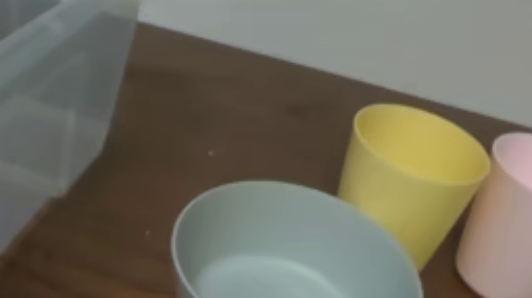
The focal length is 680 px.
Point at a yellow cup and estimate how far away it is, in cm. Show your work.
Pixel: (397, 188)
Endpoints: (353, 137), (459, 212)
Apparent span = √((459 − 353)² + (212 − 137)²) = 130 px
Real span ≈ 6.7 cm
Distance from the camera = focal length × real span ÷ apparent span = 680 × 6.7 ÷ 130 = 35.0 cm
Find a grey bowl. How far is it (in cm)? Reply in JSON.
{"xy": [295, 271], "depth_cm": 36.9}
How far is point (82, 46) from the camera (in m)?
0.308
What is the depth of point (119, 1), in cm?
32.1
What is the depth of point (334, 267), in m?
0.364
